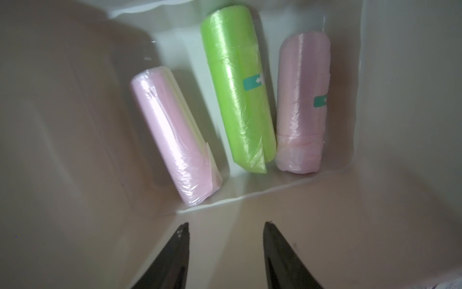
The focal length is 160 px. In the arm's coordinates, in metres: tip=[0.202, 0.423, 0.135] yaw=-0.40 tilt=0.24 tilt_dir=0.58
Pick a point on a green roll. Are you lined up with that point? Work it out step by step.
Green roll: at (227, 28)
Going straight down, the gripper lands at: (217, 168)
Error right in the picture ~ 0.008 m
Error up in the picture ~ 0.123 m
Picture right, in the arm's axes = (cos(yaw), sin(yaw)) = (cos(-0.40), sin(-0.40)) = (0.921, -0.389)
Picture up, in the arm's axes = (-sin(yaw), cos(yaw)) = (0.389, 0.921)
Move = error right * picture right + error up * picture up = 0.008 * (0.921, -0.389) + 0.123 * (0.389, 0.921) = (0.055, 0.110) m
Goal = tip + move = (0.202, 0.423) + (0.055, 0.110) = (0.257, 0.533) m
Distance to move = sqrt(0.055**2 + 0.110**2) = 0.123 m
Lined up (within 0.02 m)? 0.123 >= 0.02, so no
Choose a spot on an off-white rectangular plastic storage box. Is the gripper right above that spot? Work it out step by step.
Off-white rectangular plastic storage box: at (368, 219)
Going straight down, the gripper lands at: (217, 168)
Error right in the picture ~ 0.131 m
Error up in the picture ~ -0.026 m
Picture right, in the arm's axes = (cos(yaw), sin(yaw)) = (cos(-0.40), sin(-0.40)) = (0.921, -0.389)
Picture up, in the arm's axes = (-sin(yaw), cos(yaw)) = (0.389, 0.921)
Move = error right * picture right + error up * picture up = 0.131 * (0.921, -0.389) + (-0.026) * (0.389, 0.921) = (0.111, -0.075) m
Goal = tip + move = (0.202, 0.423) + (0.111, -0.075) = (0.313, 0.348) m
Distance to move = sqrt(0.111**2 + (-0.075)**2) = 0.134 m
Lined up (within 0.02 m)? 0.134 >= 0.02, so no
